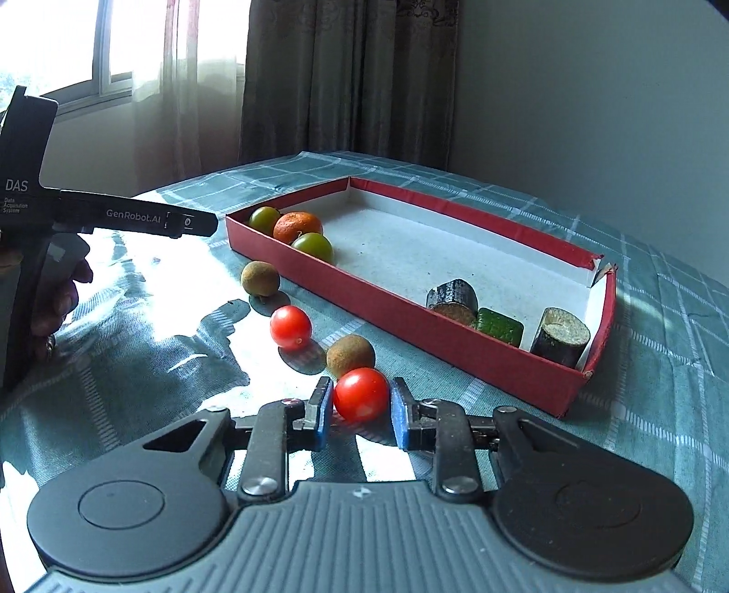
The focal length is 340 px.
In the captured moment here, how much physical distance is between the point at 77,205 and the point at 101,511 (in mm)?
173

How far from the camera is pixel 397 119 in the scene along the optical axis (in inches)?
44.17

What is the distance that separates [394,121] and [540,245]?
102.4 cm

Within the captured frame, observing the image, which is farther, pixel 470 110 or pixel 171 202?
pixel 470 110

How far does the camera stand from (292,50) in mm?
794

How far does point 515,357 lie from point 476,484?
0.398 ft

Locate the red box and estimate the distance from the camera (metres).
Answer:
(456, 338), 0.182 metres

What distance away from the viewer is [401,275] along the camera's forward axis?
277mm

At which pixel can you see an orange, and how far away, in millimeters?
[297, 227], 280 millimeters

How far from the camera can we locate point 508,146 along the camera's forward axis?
1072mm

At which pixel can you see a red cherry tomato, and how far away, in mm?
(361, 393), 150 mm

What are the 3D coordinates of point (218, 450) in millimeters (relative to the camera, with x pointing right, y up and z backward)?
(-34, -35, -72)

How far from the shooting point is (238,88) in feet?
2.572

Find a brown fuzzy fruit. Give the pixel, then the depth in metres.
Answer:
(350,355), 0.173 metres

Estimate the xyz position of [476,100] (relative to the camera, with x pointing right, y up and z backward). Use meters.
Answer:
(0.448, 0.786, -1.094)

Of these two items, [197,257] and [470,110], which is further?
[470,110]

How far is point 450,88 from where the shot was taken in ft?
3.711

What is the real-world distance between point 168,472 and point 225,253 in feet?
0.900

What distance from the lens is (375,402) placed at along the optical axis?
150 mm

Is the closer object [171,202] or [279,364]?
[279,364]

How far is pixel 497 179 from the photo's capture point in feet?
3.819

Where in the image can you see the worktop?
(661,374)
